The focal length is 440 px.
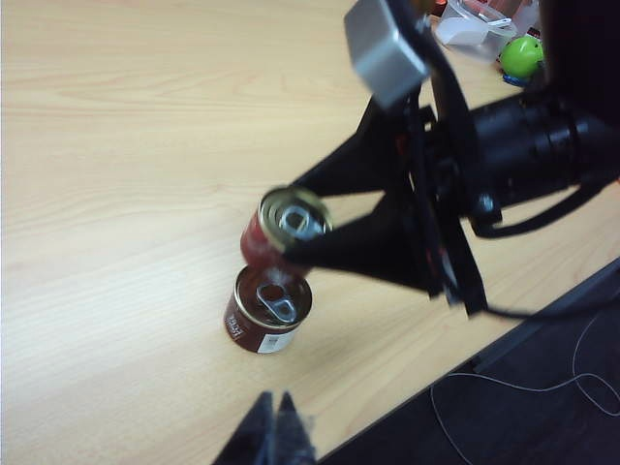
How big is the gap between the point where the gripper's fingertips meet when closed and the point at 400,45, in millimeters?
137

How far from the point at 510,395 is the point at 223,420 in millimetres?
1326

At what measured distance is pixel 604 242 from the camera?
0.60 meters

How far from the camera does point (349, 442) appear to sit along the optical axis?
294 millimetres

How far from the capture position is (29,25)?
484 mm

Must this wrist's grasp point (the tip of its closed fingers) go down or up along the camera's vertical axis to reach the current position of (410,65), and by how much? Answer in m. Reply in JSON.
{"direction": "up", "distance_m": 0.103}

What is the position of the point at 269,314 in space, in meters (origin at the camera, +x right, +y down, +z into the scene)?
(-0.032, 0.053, 0.288)

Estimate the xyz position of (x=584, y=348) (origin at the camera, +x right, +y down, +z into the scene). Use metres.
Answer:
(0.987, 0.425, 1.638)

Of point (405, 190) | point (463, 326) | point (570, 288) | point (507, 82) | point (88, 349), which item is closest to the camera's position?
point (405, 190)

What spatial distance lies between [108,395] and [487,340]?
30.7 cm

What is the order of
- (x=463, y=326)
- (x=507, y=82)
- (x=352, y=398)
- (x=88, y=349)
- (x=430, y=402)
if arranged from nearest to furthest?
(x=88, y=349), (x=352, y=398), (x=463, y=326), (x=507, y=82), (x=430, y=402)

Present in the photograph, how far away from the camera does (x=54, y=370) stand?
0.26 m

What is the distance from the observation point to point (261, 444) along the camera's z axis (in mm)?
82

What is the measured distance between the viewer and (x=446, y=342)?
37.9cm

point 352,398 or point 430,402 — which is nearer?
point 352,398

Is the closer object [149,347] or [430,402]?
[149,347]

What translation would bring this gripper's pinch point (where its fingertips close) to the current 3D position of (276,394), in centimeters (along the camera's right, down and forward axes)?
(-1.9, 7.0, 20.0)

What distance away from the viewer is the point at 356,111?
1.993 ft

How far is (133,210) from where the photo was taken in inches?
14.17

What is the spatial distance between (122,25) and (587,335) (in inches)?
72.10

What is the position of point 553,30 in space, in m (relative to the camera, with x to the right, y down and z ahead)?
(0.108, -0.094, 0.203)

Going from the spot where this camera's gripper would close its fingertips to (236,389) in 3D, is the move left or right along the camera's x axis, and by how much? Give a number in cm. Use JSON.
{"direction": "left", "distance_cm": 4.4}

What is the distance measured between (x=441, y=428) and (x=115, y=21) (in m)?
1.19

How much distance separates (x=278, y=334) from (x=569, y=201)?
18.9 centimetres

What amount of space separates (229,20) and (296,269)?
21.20 inches

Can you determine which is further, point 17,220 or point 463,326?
point 463,326

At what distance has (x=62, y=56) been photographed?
0.47 meters
